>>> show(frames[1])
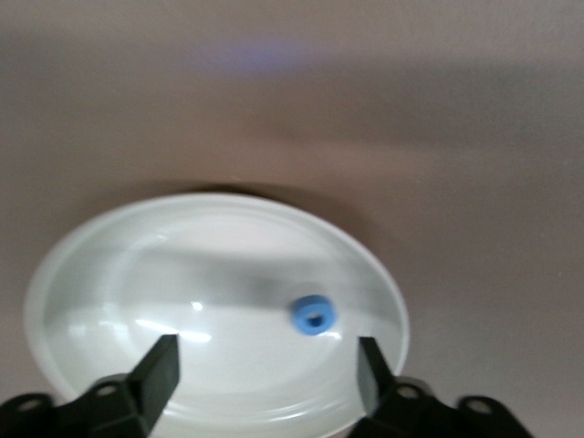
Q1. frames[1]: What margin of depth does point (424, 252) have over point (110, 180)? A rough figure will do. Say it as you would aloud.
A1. twenty-six millimetres

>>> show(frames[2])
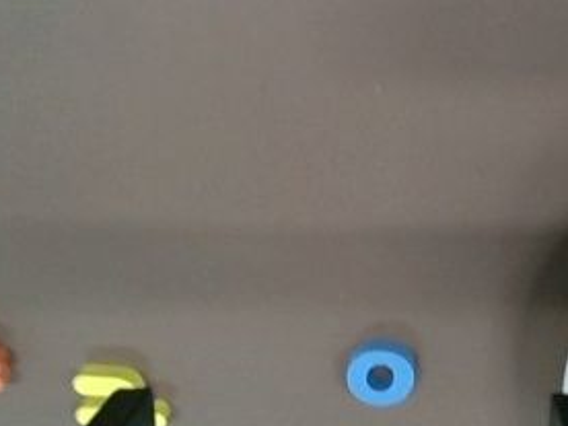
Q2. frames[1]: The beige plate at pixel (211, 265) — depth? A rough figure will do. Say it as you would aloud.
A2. one hundred ninety-one millimetres

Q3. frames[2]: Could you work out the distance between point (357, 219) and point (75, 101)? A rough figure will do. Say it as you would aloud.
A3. one hundred four millimetres

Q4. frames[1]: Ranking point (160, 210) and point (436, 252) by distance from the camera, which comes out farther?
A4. point (436, 252)

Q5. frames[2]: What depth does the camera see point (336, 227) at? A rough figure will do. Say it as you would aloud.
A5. two hundred eighty-six millimetres

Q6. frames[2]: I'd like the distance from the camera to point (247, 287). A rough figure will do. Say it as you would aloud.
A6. three hundred one millimetres

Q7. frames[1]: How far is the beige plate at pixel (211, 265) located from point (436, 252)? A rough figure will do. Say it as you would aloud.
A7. one hundred twenty-four millimetres

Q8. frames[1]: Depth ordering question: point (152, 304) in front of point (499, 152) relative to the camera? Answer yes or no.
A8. no

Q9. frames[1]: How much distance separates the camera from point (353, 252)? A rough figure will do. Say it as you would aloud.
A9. one hundred seventy-nine millimetres

